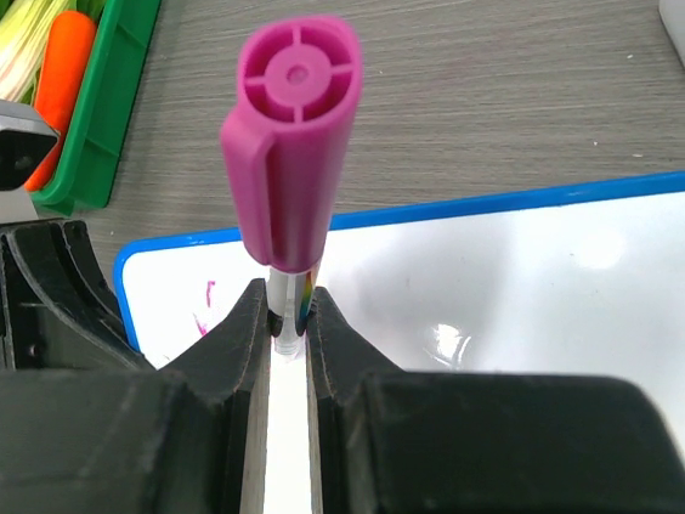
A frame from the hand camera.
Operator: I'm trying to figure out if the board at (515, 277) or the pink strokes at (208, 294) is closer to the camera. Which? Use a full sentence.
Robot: Comparing the board at (515, 277) and the pink strokes at (208, 294), the smaller distance from the camera belongs to the board.
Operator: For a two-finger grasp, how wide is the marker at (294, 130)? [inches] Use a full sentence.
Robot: A grasp on the marker at (294, 130) requires a jaw opening of about 0.6 in.
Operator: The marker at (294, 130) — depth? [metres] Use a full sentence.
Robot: The camera is separated from the marker at (294, 130) by 0.048 m.
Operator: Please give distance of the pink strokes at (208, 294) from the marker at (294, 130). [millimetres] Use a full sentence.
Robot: The actual distance between the pink strokes at (208, 294) and the marker at (294, 130) is close to 169 mm.
